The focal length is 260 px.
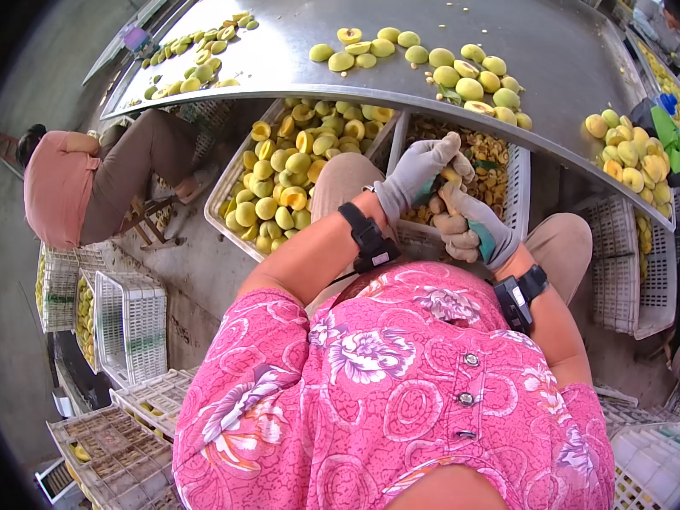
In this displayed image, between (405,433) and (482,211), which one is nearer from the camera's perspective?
(405,433)

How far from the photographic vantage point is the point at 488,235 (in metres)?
0.304

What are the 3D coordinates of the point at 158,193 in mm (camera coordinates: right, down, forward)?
(-1013, -339, 1168)

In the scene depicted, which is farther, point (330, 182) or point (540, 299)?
point (330, 182)

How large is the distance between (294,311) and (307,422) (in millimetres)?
149

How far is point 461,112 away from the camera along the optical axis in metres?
0.383

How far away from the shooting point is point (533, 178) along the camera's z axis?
0.900 meters

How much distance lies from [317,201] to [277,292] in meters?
0.244

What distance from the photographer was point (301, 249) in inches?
12.55

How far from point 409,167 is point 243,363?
294 mm

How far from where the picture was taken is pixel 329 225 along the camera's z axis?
1.093 ft

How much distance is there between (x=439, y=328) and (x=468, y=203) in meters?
0.167

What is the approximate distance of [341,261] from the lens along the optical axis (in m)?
0.345

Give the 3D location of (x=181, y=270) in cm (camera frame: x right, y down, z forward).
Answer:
(-73.5, 6.8, 105.1)

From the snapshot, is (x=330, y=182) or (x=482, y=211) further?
(x=330, y=182)

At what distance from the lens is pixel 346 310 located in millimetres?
252

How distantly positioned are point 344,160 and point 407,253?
46.6 cm

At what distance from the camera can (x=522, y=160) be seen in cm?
52.9

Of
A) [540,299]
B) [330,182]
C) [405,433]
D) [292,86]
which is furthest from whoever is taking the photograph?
[292,86]

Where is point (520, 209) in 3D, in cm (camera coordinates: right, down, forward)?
(44.7, -11.7, 53.1)

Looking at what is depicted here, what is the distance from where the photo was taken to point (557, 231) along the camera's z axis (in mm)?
322

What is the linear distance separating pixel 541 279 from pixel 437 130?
0.606 m

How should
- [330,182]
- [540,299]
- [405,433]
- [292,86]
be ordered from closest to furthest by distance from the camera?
[405,433] → [540,299] → [330,182] → [292,86]
